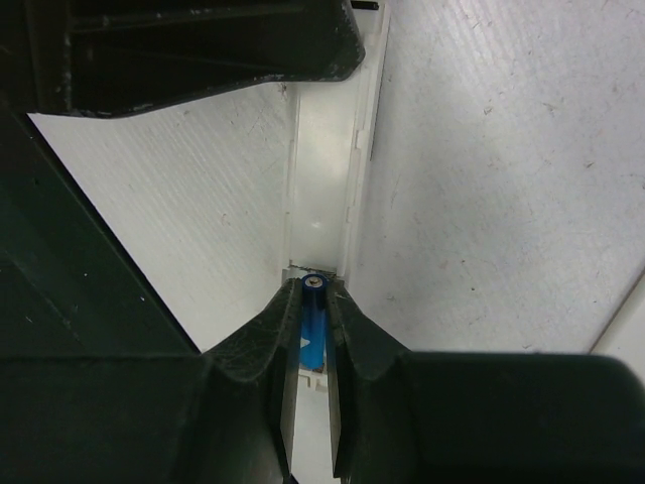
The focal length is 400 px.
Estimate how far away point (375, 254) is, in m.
0.168
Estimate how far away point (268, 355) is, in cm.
7.9
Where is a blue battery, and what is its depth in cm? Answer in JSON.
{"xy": [314, 282], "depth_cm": 14.3}
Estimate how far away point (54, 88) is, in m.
0.069
